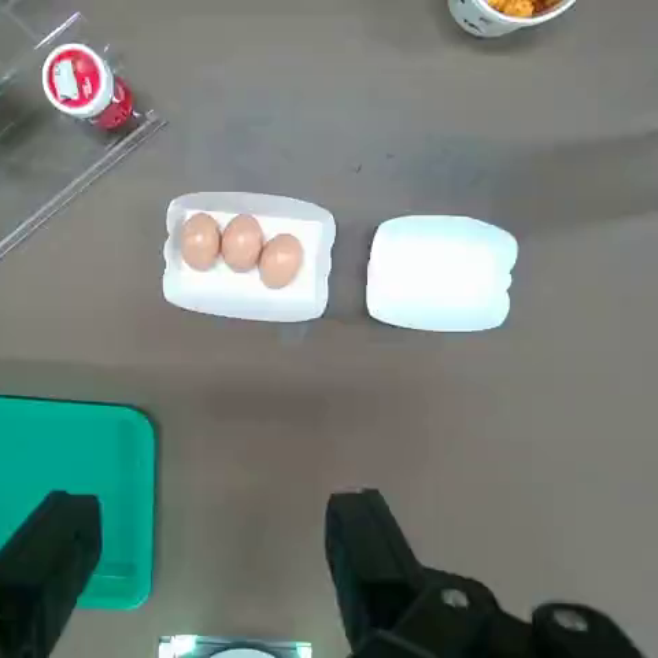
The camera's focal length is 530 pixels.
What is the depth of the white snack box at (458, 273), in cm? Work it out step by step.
Real size ≈ 14.4 cm
Edge pixels: (368, 267), (510, 278)
Apparent size = √((510 − 368)² + (278 − 267)²) = 142 px
Distance from the camera = focal length × real size / apparent size = 530 × 14.4 / 142 = 53.7 cm
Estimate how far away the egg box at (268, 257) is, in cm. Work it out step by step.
Real size ≈ 17.2 cm
Edge pixels: (163, 247), (329, 264)
Apparent size = √((329 − 163)² + (264 − 247)²) = 167 px
Distance from the camera = focal length × real size / apparent size = 530 × 17.2 / 167 = 54.6 cm
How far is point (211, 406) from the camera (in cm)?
61.0
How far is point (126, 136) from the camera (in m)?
0.55
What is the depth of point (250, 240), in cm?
53.4
